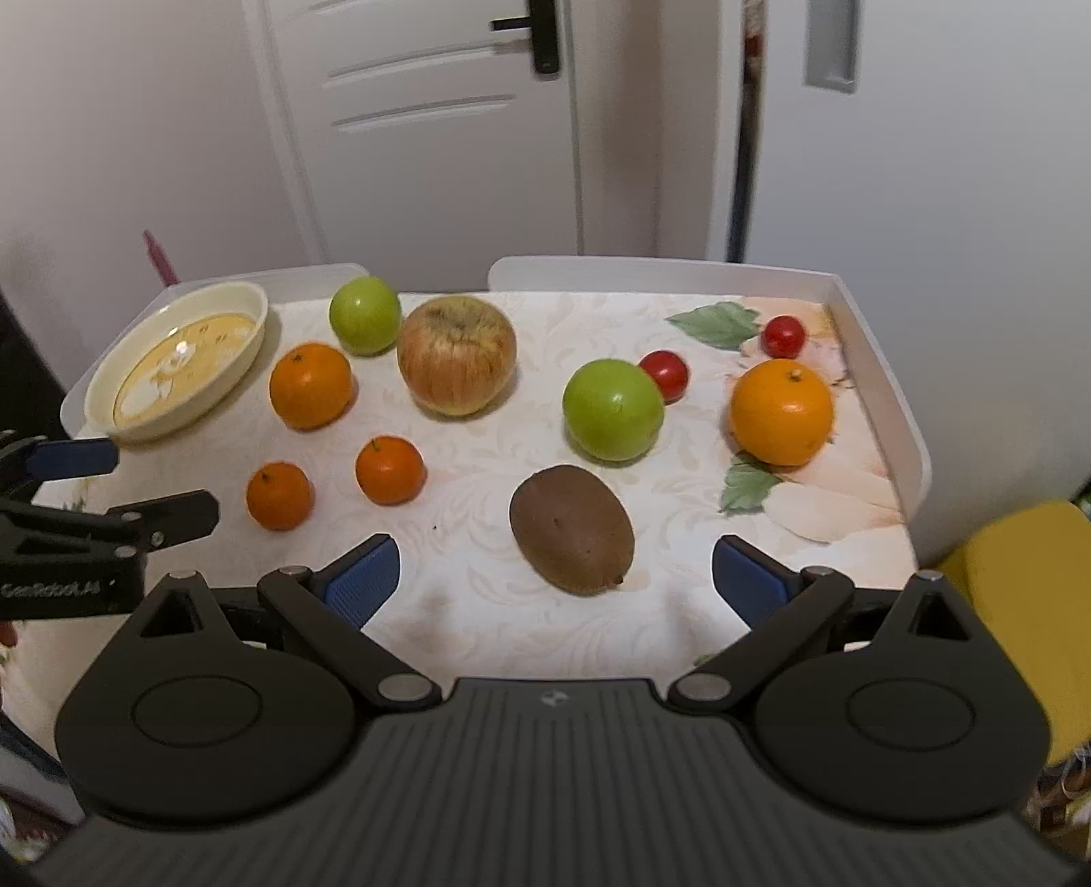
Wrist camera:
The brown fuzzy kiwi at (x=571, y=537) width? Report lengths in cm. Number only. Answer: 6.0
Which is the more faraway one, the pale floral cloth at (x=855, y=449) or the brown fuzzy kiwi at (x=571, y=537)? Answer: pale floral cloth
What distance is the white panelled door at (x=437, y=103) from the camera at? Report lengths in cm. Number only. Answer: 93.4
